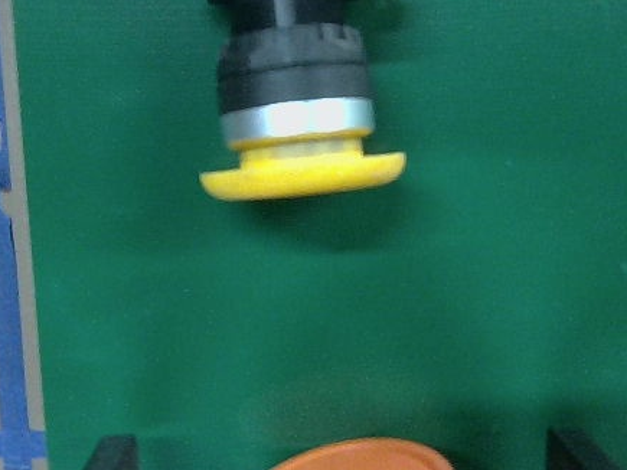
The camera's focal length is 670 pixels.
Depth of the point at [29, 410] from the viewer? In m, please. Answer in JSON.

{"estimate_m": 0.228}

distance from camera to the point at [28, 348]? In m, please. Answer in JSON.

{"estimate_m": 0.224}

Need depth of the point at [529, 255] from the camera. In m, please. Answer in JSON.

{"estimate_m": 0.145}

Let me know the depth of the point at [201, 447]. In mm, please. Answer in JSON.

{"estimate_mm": 154}

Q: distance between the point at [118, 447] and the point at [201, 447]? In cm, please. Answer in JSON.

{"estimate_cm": 2.2}

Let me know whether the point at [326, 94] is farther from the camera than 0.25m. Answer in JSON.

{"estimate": false}

